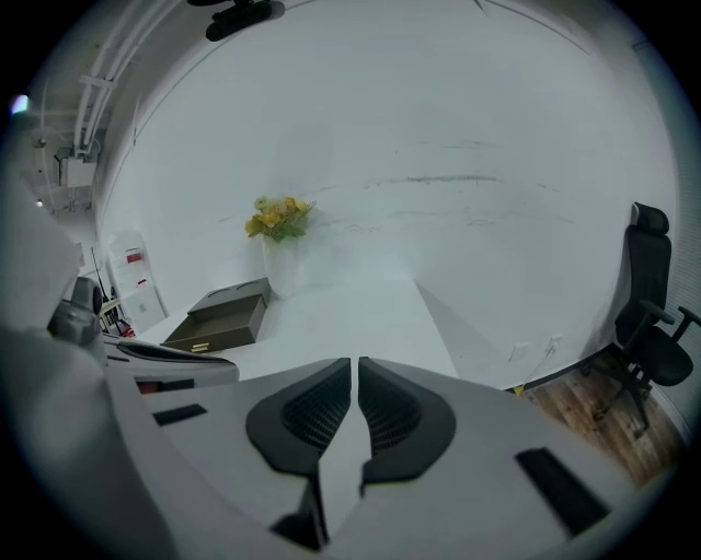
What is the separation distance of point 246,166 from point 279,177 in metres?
0.150

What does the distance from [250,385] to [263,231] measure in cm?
43.6

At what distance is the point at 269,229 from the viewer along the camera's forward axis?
1.300ft

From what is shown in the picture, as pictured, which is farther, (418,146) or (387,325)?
(418,146)

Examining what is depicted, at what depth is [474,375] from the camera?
594mm

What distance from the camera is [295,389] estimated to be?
61 mm

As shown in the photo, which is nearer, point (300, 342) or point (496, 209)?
point (300, 342)

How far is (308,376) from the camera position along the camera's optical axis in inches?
2.95

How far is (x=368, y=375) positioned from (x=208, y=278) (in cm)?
88.6

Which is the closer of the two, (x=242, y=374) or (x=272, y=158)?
(x=242, y=374)

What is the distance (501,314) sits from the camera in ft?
1.595

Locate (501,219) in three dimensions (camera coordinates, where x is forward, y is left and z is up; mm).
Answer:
(392, -440, 182)

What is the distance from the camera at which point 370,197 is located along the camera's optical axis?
44.1 centimetres

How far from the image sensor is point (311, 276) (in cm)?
55.0

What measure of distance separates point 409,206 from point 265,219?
385 mm

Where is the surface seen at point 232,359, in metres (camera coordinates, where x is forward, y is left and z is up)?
(0.239, 0.218, -0.143)

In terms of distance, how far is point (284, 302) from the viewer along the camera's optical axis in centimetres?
45.3

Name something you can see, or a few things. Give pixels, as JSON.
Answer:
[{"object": "black office chair", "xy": [646, 318]}]
